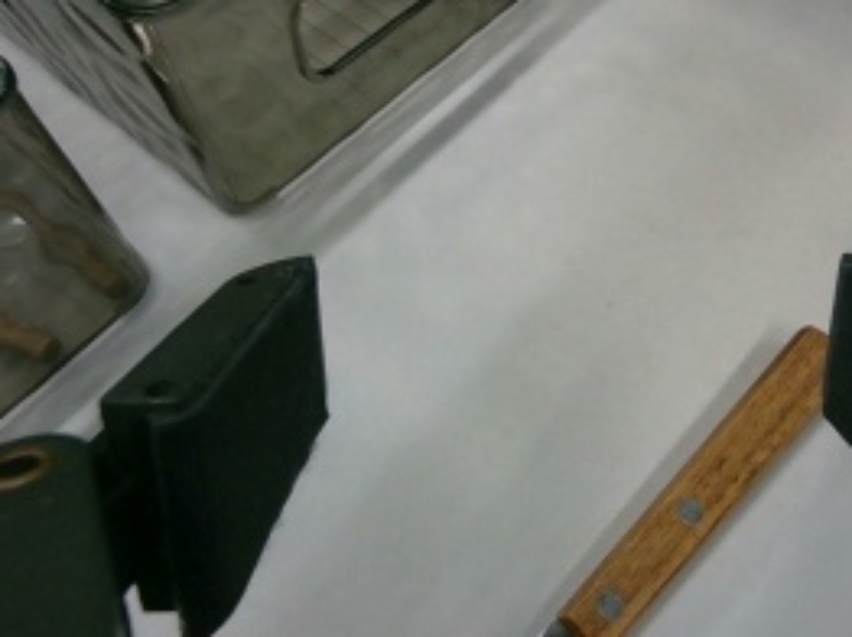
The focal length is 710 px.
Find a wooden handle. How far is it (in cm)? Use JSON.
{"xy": [775, 411], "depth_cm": 17.4}
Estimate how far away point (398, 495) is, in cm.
17.0
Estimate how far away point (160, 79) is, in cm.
16.1
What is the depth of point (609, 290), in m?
0.20
